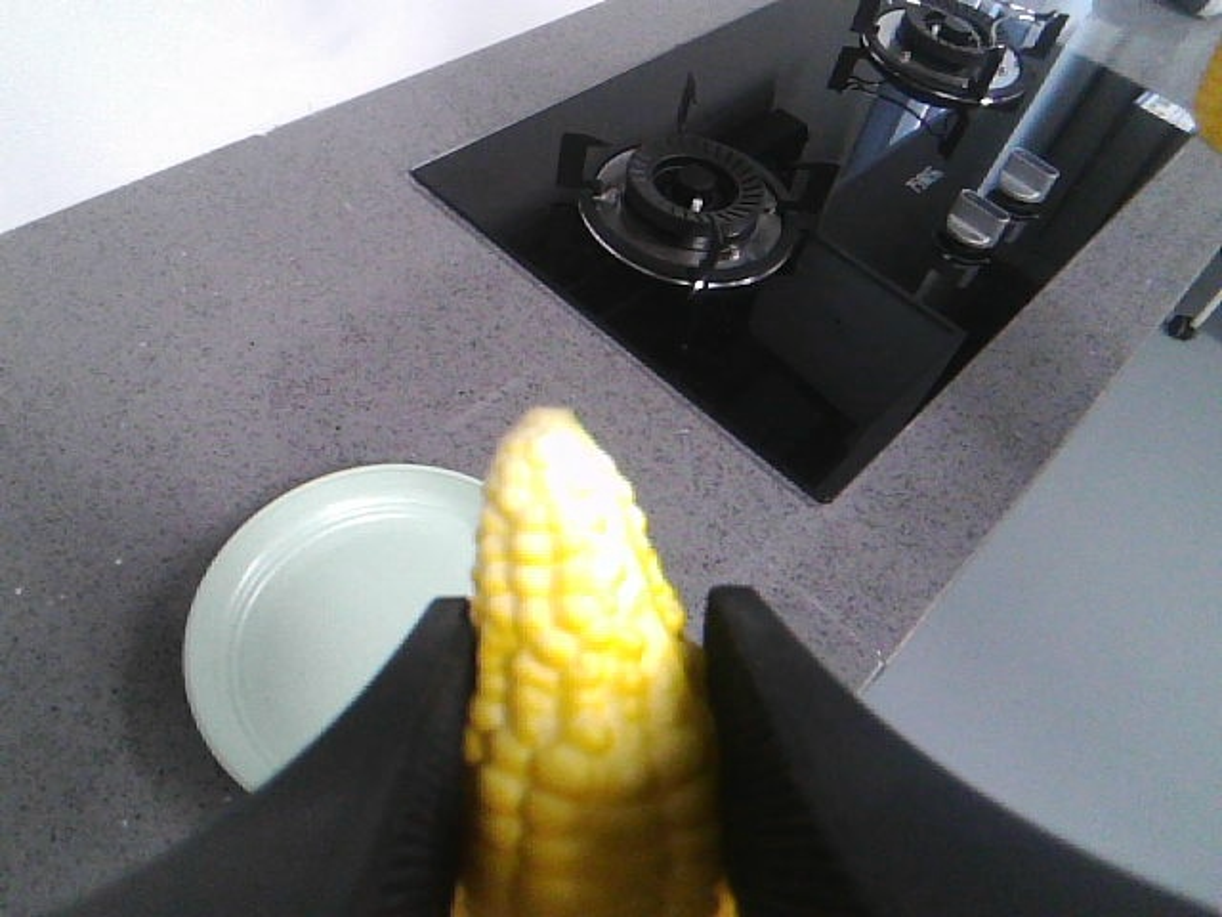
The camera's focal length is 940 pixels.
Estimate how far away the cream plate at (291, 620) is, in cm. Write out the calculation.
Physical span ~ 18.0 cm
Edge pixels: (194, 713), (450, 470)
Span in pixels = sqrt((450 - 194)**2 + (713 - 470)**2) = 353 px
Depth = focal length * physical span / span in pixels = 940 * 18.0 / 353 = 47.9 cm
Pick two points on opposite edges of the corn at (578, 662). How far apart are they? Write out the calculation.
Physical span ~ 2.4 cm
Edge pixels: (478, 662), (701, 662)
Span in pixels = 701 - 478 = 223 px
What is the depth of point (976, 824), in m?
0.070
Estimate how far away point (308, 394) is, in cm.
59.7
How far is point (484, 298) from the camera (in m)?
0.675
